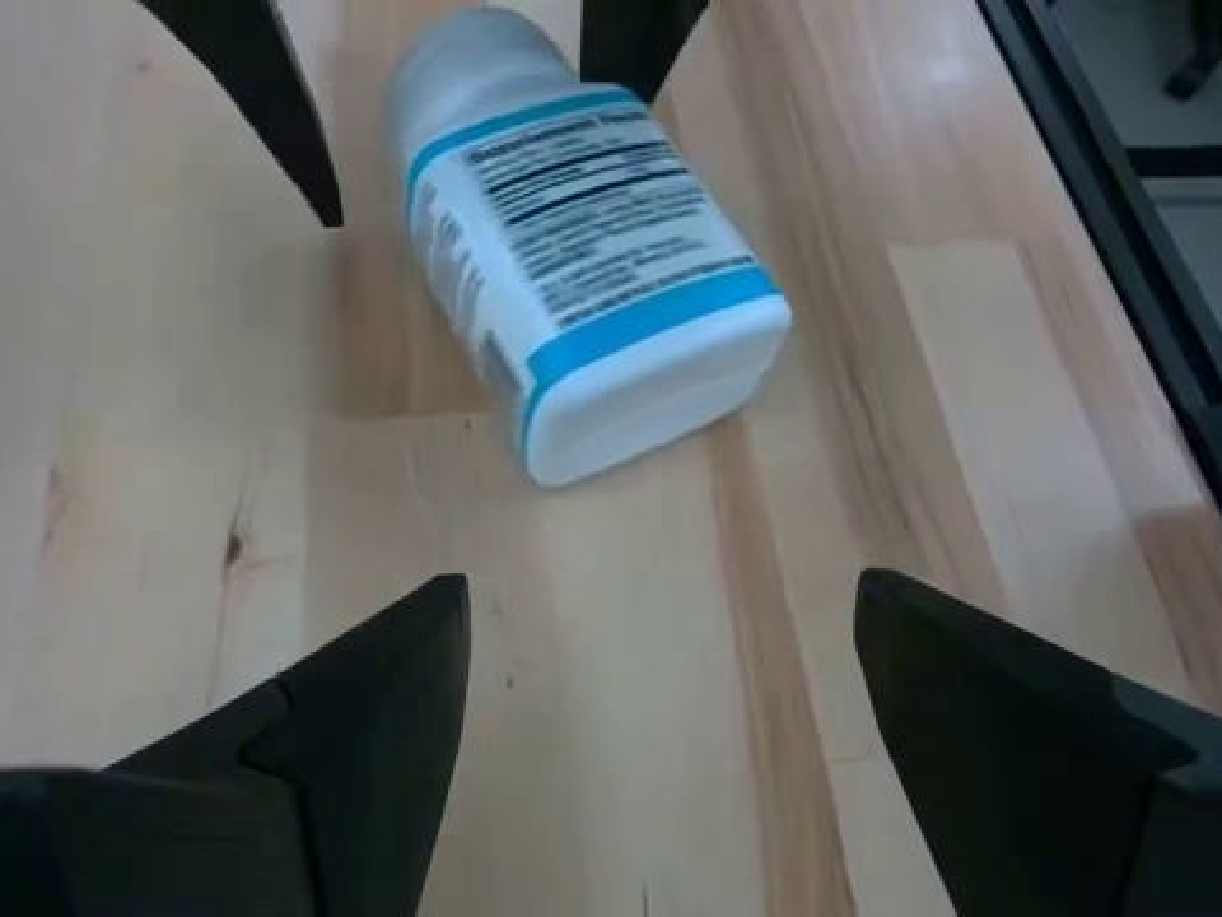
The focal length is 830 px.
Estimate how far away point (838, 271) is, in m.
0.187
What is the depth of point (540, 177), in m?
0.138
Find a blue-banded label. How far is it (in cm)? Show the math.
Location: (581, 243)
Opposite edges: (451, 317), (684, 165)
Size in the image = sqrt((684 - 451)**2 + (317 - 165)**2) = 278 px
Actual size ~ 4.9 cm
Depth = focal length * actual size / size in the image = 830 * 4.9 / 278 = 14.6 cm
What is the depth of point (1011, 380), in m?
0.178
